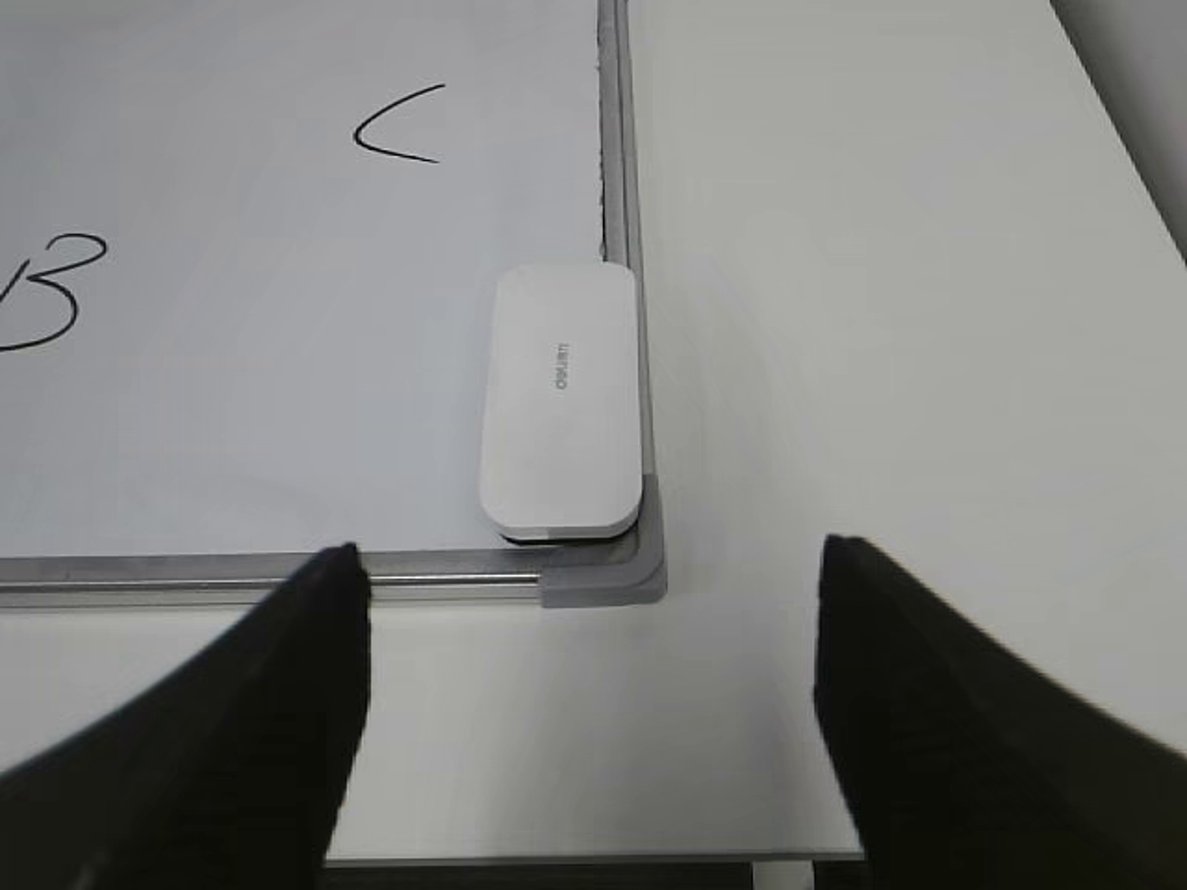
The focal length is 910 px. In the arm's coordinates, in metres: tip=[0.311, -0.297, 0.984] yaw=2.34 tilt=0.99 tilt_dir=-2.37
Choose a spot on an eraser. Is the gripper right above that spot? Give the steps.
Eraser: pixel (561, 397)
Where the gripper would land: (582, 833)
Gap right in the image: about -0.008 m
Gap up in the image: about 0.151 m
Image right, in the arm's axes = (cos(yaw), sin(yaw)) = (cos(2.34), sin(2.34)) = (-0.696, 0.718)
Image up, in the arm's axes = (-sin(yaw), cos(yaw)) = (-0.718, -0.696)
Move = gap right * image right + gap up * image up = -0.008 * (-0.696, 0.718) + 0.151 * (-0.718, -0.696) = (-0.103, -0.111) m
Target = tip + move = (0.311, -0.297) + (-0.103, -0.111) = (0.208, -0.408) m
Length of the move = sqrt((-0.103)^2 + (-0.111)^2) = 0.151 m
Lined up (within 0.02 m)? 0.151 >= 0.02, so no
